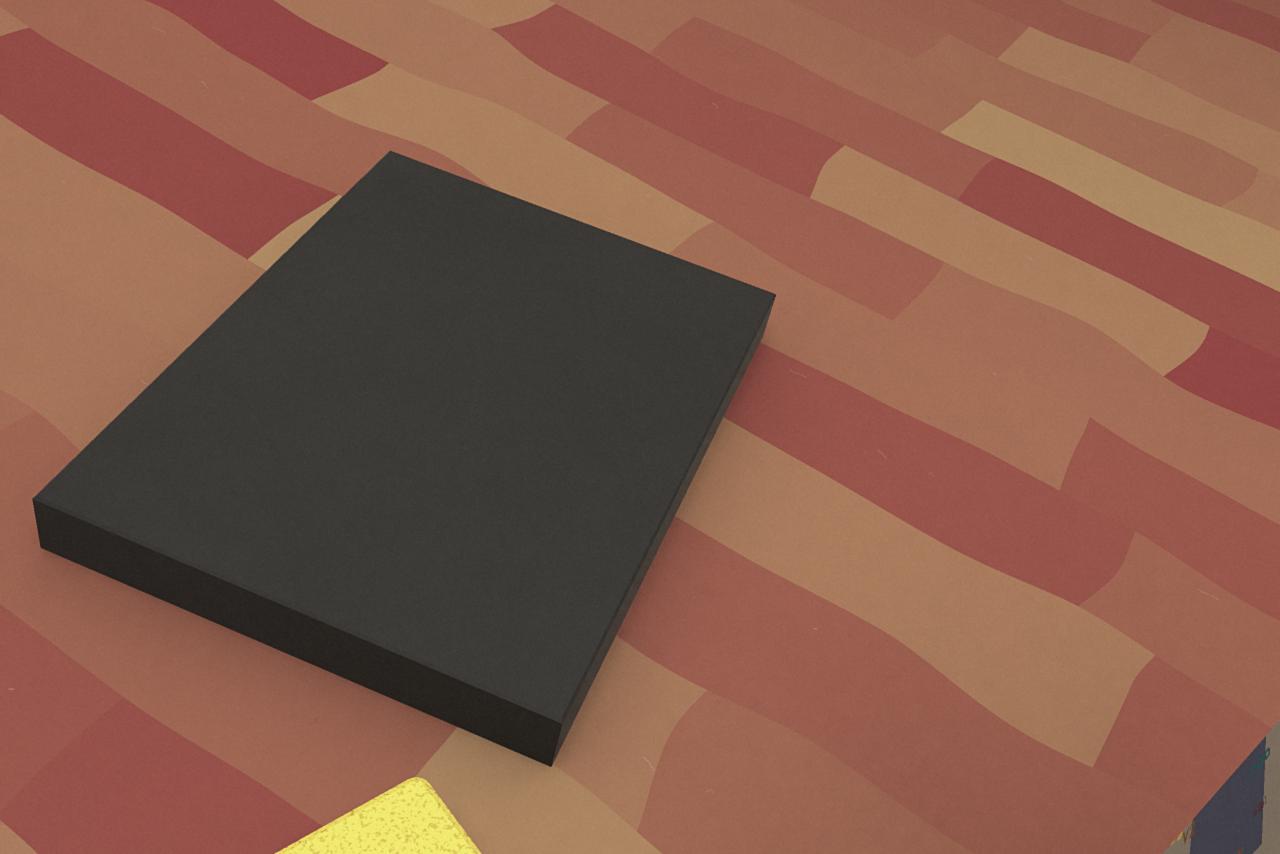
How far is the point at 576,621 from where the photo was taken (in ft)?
1.185

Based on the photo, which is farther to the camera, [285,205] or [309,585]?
[285,205]

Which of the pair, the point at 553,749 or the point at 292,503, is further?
the point at 292,503

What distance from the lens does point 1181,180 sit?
63.9cm

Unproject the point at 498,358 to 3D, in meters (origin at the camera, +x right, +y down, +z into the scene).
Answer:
(-0.044, -0.021, 0.430)

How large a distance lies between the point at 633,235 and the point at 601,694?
0.213m

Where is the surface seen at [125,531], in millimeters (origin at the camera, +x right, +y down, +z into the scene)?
(-133, 27, 355)

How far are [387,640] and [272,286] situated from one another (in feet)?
0.467

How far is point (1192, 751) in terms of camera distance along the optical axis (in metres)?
0.396

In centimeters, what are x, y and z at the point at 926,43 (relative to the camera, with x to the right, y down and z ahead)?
(14.4, -19.3, 69.2)

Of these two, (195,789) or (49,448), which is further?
(49,448)

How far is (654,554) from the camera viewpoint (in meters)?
0.406

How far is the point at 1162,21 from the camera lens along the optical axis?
0.767m

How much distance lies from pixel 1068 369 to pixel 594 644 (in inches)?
9.76

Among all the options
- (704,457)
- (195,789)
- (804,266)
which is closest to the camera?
(195,789)

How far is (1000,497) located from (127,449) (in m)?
0.273

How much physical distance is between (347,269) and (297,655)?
0.141m

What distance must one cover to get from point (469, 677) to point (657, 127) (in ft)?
1.029

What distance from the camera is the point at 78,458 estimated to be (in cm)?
37.0

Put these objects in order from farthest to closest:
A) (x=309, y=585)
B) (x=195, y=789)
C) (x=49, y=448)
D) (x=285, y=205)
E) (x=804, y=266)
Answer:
1. (x=804, y=266)
2. (x=285, y=205)
3. (x=49, y=448)
4. (x=309, y=585)
5. (x=195, y=789)

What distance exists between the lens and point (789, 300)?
516mm

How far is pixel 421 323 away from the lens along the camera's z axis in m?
0.435

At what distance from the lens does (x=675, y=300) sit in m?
0.468
